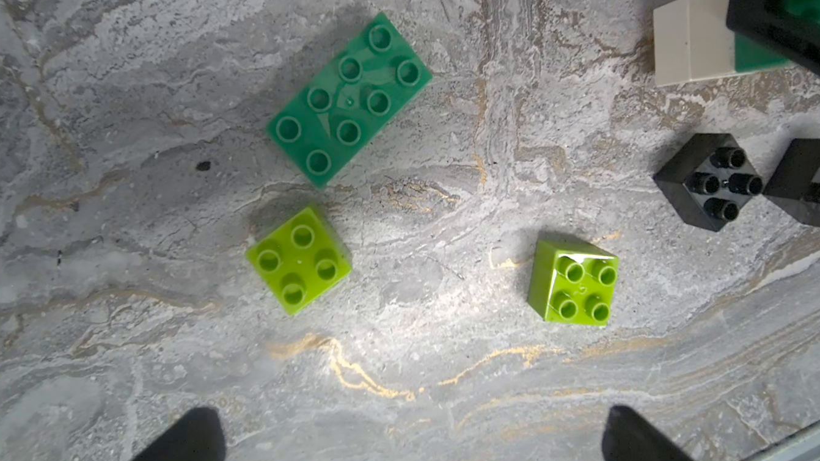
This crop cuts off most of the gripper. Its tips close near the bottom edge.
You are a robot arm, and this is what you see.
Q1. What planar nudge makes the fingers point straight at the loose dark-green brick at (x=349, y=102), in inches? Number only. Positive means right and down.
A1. (-1.0, -1.9)

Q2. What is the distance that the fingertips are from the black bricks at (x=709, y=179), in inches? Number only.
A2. 6.7

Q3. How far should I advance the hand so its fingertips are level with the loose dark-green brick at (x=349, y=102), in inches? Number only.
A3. 3.7

